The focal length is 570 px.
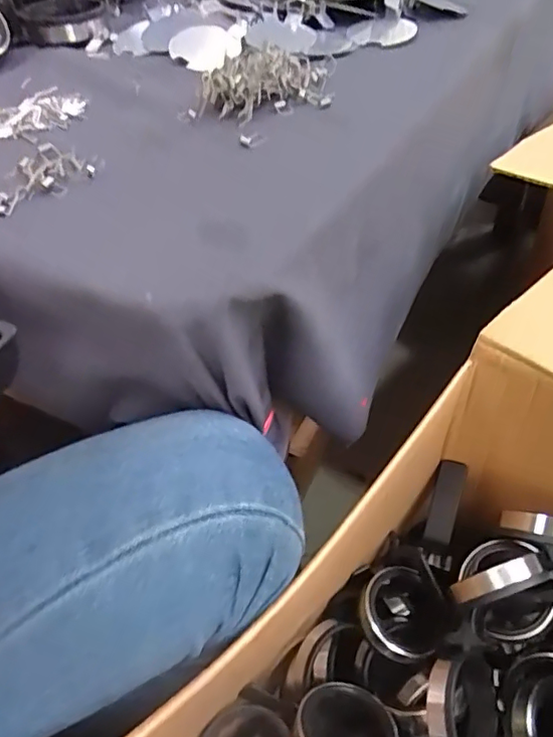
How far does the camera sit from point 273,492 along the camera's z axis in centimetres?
27.9

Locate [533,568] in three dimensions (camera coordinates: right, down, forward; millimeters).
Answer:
(165, 128, 347)

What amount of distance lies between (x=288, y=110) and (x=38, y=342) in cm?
22.1

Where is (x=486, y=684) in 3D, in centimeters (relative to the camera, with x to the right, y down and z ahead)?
(14.3, 21.6, 36.6)

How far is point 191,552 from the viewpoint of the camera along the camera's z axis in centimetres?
24.7

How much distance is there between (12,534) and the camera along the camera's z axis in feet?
0.817

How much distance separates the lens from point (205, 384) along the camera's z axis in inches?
11.67

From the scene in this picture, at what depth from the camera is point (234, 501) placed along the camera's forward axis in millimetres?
257

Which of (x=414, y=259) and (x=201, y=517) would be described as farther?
(x=414, y=259)

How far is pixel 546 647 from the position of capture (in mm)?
395

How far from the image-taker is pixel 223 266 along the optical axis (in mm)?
274

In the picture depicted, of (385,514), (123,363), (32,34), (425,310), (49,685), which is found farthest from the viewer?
(425,310)

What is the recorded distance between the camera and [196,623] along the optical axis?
0.823 feet

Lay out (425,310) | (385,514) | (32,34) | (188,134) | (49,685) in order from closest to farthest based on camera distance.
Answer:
(49,685)
(188,134)
(385,514)
(32,34)
(425,310)

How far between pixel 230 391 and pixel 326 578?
0.237m

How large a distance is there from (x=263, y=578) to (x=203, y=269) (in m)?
0.149

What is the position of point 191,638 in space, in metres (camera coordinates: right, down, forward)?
(-0.039, 0.123, 0.253)

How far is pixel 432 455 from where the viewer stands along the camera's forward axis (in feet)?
1.502

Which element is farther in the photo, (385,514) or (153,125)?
(385,514)

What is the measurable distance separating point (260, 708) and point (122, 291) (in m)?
0.352

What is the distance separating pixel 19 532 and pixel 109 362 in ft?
0.320

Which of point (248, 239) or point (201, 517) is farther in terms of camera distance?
point (248, 239)

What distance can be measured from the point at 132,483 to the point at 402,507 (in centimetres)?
29.0
